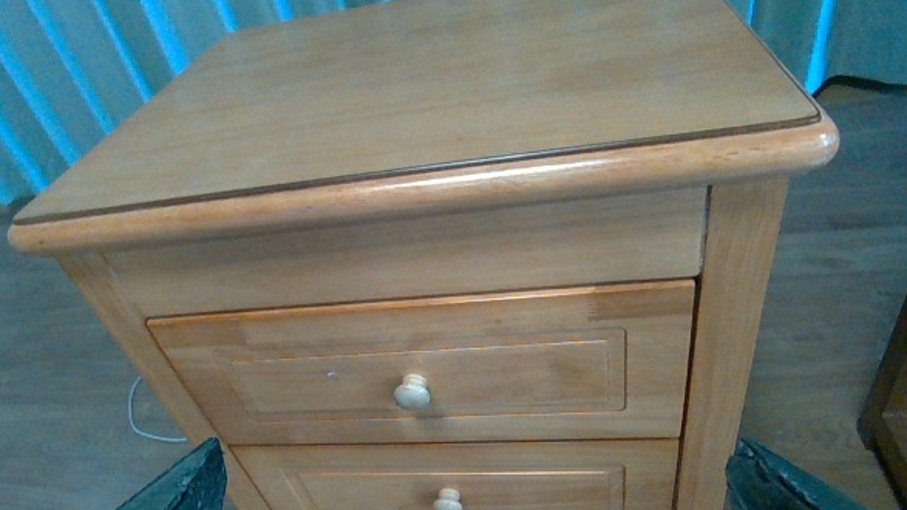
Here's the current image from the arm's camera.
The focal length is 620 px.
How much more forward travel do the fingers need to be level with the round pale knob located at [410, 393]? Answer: 0.27 metres
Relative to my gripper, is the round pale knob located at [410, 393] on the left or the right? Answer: left
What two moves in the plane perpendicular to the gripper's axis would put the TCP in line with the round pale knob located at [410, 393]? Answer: left 0.01 metres / down 0.19 metres
